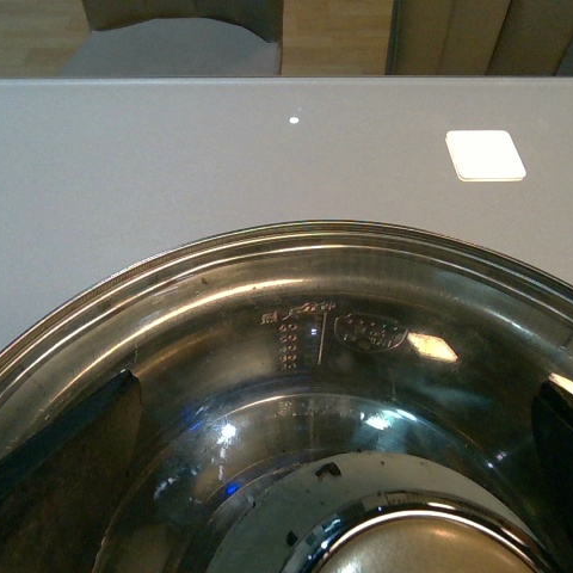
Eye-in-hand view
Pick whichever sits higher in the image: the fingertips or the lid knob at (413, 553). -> the fingertips
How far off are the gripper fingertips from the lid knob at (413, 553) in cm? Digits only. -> 4.0
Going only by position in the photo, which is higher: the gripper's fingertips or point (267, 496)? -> the gripper's fingertips
